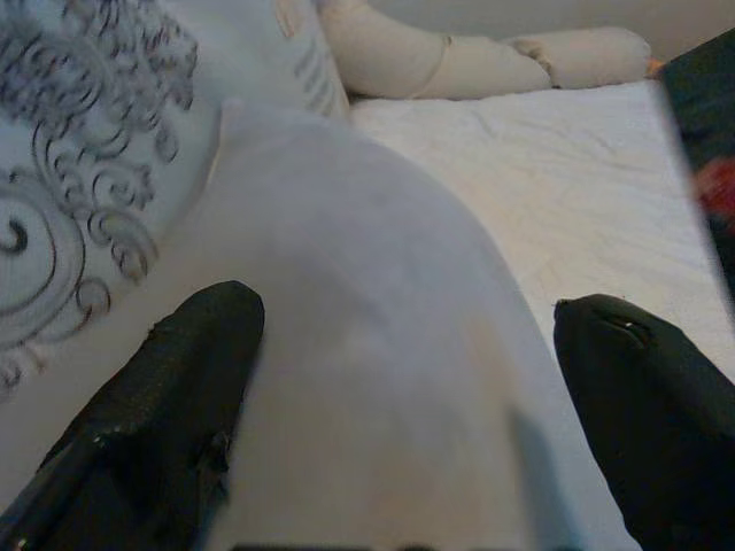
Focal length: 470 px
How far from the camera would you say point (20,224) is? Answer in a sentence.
The camera is 0.169 m from point (20,224).
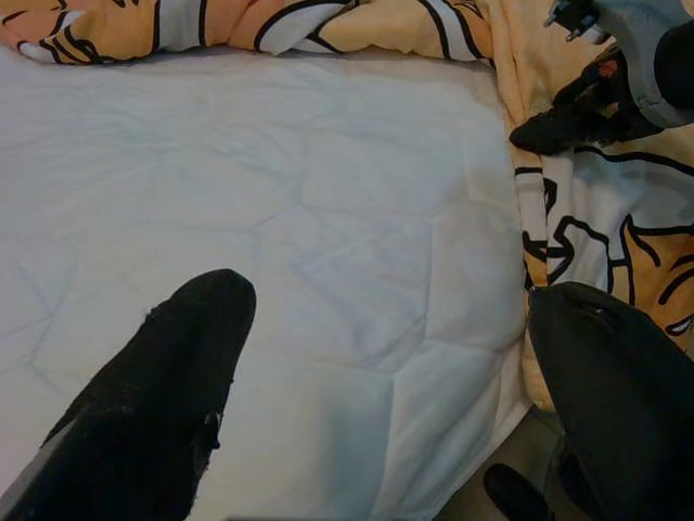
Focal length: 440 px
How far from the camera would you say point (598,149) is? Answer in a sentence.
The camera is 0.342 m from point (598,149).
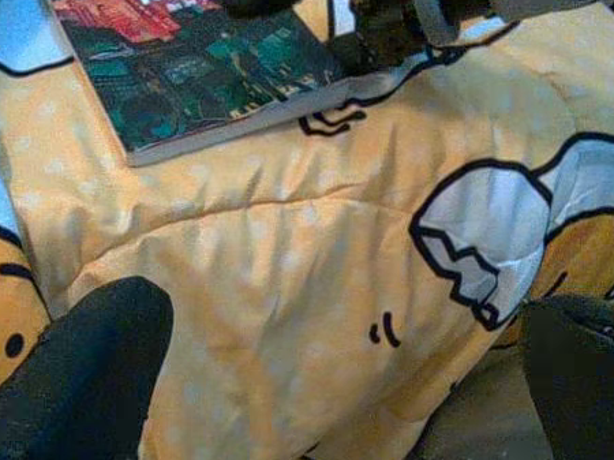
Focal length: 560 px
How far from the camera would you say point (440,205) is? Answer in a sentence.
The camera is 0.350 m from point (440,205).
